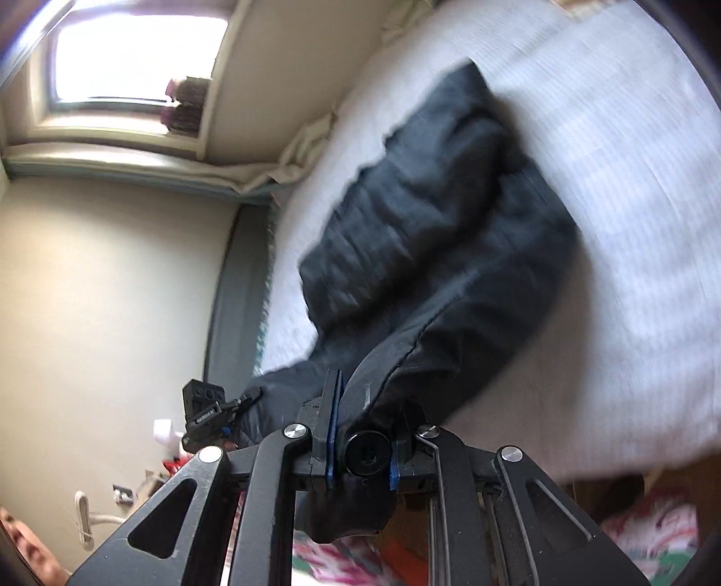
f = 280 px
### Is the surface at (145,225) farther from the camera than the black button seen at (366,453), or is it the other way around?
The surface at (145,225)

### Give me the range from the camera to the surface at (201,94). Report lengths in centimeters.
80.7 centimeters

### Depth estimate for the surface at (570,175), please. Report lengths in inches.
7.2 inches

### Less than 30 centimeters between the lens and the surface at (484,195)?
Yes

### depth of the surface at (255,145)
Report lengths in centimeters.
107.7 centimeters

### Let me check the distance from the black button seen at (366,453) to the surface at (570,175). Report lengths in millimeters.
282 millimeters

